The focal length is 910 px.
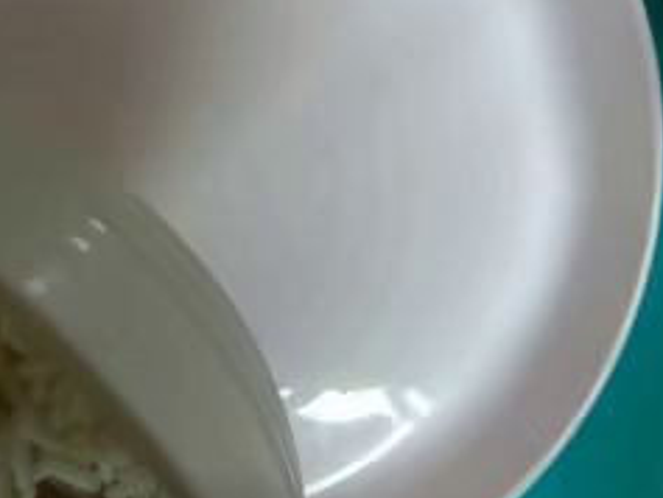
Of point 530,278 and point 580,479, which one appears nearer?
point 530,278

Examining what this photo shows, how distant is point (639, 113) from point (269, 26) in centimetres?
6.6

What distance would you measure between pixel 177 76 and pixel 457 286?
2.63 inches

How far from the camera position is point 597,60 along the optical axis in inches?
6.20

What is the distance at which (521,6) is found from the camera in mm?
158

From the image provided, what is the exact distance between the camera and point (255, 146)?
0.553ft

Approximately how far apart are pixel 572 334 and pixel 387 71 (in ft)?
0.199

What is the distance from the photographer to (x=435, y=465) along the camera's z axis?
18.6 centimetres

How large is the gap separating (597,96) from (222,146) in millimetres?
68

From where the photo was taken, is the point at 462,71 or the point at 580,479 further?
the point at 580,479

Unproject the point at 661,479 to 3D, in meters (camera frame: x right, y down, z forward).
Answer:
(0.075, 0.053, 0.208)

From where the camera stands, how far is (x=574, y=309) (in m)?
0.173

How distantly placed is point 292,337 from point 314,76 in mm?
52

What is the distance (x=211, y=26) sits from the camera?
162 millimetres

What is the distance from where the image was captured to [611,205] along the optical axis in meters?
0.167

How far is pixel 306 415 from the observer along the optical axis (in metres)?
0.188

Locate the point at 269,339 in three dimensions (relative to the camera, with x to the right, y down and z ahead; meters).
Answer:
(-0.013, 0.018, 0.182)

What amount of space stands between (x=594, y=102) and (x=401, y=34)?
0.118 ft

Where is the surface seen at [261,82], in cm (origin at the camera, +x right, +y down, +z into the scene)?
(-1.3, -3.0, 16.5)

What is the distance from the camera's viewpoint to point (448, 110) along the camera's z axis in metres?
0.167
